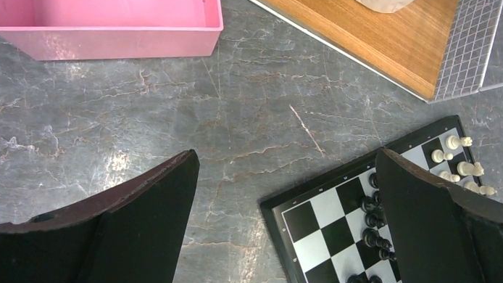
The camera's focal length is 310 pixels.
> In the camera image, which side of the hand is the pink box at (88,1) on: right or left?
left
> Which side is the board at (314,215) on compared to the pink box at (88,1) in the image, right or left?
right
> The spot occupied by the black pawn at (367,204) is where the pink box at (88,1) needs to end up; what move in the camera's left/right, up/down and forward/back directions gets it there?
right 267 mm, down 199 mm, forward 59 mm
> To land on the pink box at (88,1), should the board at (314,215) move up or down on screen?
up
